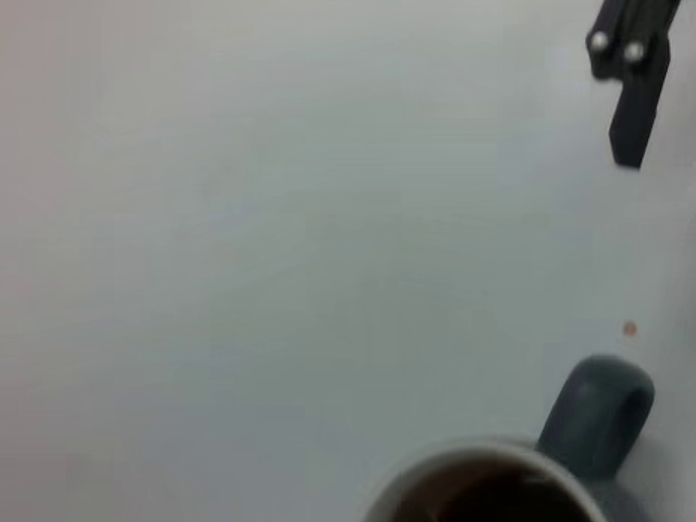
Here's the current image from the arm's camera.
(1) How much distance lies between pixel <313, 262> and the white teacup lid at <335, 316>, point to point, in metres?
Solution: No white teacup lid visible.
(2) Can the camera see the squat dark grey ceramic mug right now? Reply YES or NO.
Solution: YES.
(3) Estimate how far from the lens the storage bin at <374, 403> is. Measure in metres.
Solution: Not in the image.
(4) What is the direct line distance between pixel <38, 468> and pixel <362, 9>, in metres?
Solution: 0.261 m.
